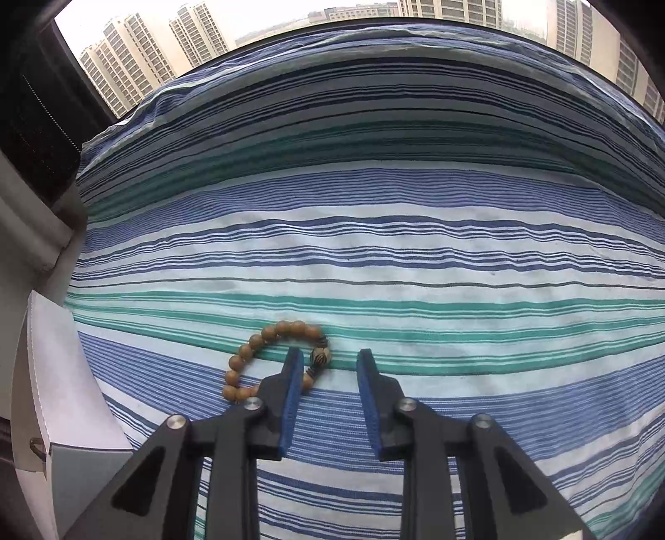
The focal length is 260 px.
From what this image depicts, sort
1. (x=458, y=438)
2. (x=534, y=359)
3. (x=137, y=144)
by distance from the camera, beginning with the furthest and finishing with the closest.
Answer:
(x=137, y=144) → (x=534, y=359) → (x=458, y=438)

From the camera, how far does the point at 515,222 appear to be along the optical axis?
0.559ft

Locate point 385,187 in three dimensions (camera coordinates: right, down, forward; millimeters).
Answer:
(54, -95, 234)

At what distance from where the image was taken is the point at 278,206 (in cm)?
25.5

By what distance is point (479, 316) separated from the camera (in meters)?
0.15

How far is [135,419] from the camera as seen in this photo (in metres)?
0.17

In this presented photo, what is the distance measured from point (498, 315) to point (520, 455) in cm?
12.2

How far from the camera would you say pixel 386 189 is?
23.2 centimetres

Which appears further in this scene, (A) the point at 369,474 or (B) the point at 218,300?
(B) the point at 218,300

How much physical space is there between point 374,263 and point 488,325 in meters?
0.10

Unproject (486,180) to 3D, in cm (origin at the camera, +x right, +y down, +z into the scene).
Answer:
(15.4, -10.3, 20.4)

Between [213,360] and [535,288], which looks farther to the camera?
[213,360]

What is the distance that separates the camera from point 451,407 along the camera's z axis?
13.6 cm

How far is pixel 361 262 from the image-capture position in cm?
20.5

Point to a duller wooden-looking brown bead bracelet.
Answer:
(266, 357)

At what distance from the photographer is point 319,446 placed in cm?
15.0

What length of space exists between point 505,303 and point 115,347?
375mm

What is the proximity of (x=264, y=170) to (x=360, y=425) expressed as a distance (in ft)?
0.93
